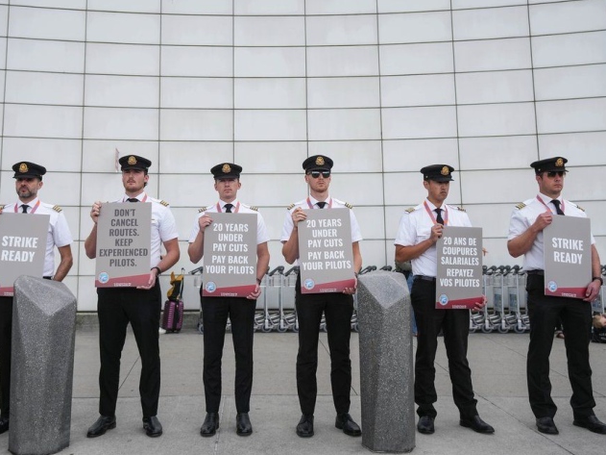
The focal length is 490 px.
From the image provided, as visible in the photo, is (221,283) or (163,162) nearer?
(221,283)

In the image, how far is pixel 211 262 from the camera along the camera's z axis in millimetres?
4142

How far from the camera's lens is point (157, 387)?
406cm

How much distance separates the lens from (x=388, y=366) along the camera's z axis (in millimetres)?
3683

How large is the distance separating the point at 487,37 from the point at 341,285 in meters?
9.34

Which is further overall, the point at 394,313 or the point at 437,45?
the point at 437,45

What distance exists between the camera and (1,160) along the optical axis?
31.9ft

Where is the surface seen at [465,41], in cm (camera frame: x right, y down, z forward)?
(352, -406, 1133)

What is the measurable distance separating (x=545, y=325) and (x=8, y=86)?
35.1ft

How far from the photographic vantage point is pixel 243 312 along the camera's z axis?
166 inches

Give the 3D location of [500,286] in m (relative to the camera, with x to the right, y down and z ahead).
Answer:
(3.86, 1.17, 10.06)

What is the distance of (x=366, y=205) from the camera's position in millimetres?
10824

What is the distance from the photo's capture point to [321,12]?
11.2m

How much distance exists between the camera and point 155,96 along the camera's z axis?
1049cm

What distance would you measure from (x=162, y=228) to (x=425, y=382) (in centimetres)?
269

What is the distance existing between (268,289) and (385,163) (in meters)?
3.73

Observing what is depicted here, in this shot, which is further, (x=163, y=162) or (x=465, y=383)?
(x=163, y=162)

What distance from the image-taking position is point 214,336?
13.7 feet

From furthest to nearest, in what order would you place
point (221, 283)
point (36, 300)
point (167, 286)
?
point (167, 286) > point (221, 283) > point (36, 300)

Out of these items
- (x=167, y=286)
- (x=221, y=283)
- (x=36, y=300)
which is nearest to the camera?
(x=36, y=300)

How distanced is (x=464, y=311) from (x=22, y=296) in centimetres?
363

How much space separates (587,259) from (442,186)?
137cm

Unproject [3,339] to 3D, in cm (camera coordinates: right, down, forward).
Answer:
(-256, 95, 392)
